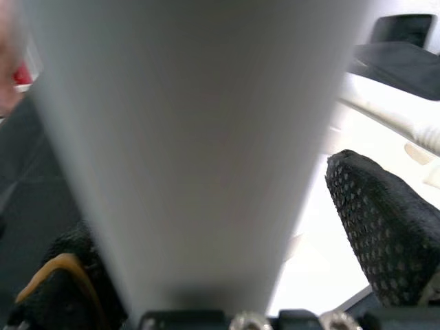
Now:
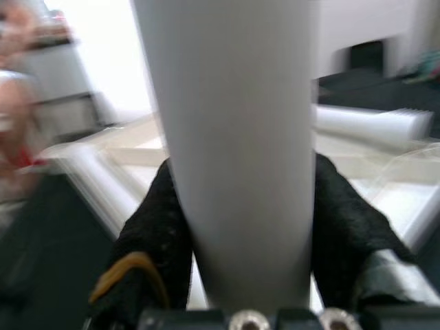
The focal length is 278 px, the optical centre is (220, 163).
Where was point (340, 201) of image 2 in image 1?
on the gripper
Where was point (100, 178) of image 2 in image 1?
hidden
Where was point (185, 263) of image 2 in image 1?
on the gripper
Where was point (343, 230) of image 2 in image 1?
on the gripper
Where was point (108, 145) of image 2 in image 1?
hidden
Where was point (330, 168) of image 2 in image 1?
on the gripper
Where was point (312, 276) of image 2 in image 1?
on the gripper
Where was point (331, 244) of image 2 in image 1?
on the gripper
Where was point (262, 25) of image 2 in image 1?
out of view
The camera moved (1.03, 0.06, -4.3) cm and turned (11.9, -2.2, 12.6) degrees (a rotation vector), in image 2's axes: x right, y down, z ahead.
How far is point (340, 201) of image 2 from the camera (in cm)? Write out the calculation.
Same point in image 1: it moves with the camera, so can't triangulate
Estimated depth ≈ 6.2 cm
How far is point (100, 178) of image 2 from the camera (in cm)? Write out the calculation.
Same point in image 1: hidden, so can't triangulate
Estimated depth ≈ 41.2 cm
